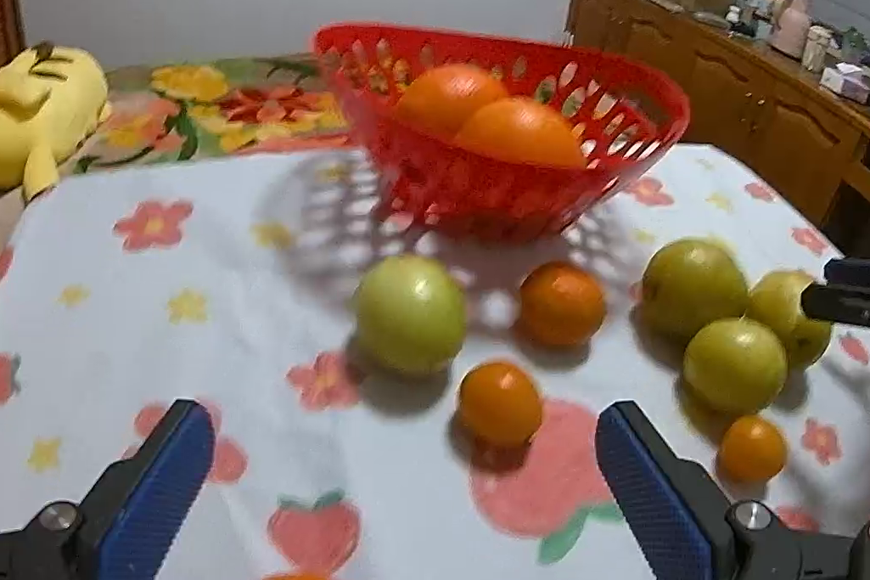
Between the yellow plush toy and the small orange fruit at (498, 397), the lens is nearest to the small orange fruit.
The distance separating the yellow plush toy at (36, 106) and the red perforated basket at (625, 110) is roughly 87 cm.
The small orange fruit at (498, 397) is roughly 3 cm across.
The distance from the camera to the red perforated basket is 35 cm.
